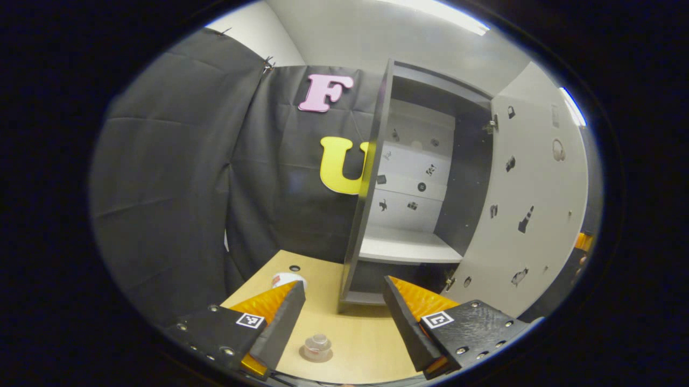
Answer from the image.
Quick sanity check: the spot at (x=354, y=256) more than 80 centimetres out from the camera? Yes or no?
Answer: no
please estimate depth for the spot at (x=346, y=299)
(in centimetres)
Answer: That's 48.2 centimetres.
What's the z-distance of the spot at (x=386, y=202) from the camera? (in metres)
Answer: 0.718 metres.
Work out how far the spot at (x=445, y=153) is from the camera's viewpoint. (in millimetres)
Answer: The depth is 664 millimetres.
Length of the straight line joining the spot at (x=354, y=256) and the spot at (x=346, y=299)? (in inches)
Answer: About 8.5 inches, straight-line.
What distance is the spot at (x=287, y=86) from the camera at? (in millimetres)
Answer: Close to 844 millimetres.
